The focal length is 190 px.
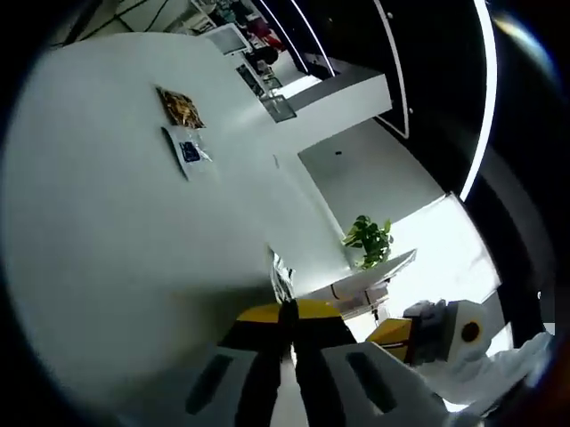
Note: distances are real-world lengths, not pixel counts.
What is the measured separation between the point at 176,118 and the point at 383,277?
0.357 metres

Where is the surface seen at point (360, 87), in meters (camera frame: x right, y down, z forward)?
(1.116, -1.957, 2.279)

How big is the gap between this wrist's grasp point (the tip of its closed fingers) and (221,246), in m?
0.065

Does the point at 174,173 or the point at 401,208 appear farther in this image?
the point at 401,208

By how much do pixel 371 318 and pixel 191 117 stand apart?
135.8 centimetres

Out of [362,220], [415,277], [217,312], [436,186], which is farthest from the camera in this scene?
[436,186]

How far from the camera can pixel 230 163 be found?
0.237 m

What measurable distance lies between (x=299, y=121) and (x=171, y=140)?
9.361 ft

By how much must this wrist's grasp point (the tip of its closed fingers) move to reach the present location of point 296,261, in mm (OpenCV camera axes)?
(15, 25, 169)

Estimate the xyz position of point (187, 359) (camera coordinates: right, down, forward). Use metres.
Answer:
(-0.056, 0.081, 0.069)

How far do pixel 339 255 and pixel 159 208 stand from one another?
2.686ft

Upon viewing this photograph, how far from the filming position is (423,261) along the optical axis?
2.048 meters

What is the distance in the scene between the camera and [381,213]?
2.627 metres

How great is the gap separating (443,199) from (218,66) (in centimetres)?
325.5

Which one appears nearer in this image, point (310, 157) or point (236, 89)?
point (236, 89)

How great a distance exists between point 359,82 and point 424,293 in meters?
3.192

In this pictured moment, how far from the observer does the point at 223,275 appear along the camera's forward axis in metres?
0.137

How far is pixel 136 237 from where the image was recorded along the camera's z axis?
3.18 inches

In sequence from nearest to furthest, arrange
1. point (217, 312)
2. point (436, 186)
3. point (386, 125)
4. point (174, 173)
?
point (217, 312), point (174, 173), point (436, 186), point (386, 125)

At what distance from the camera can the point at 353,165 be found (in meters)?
3.225

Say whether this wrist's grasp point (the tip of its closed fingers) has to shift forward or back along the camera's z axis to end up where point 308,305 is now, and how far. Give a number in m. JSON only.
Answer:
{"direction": "back", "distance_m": 0.029}

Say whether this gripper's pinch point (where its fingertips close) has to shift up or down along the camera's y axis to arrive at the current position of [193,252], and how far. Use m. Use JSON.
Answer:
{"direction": "up", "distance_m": 0.023}

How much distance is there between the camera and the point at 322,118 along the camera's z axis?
2651 mm

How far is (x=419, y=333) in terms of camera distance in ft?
0.408

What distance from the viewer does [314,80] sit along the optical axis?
4571mm

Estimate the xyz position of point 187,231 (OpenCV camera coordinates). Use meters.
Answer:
(-0.074, 0.013, 0.123)
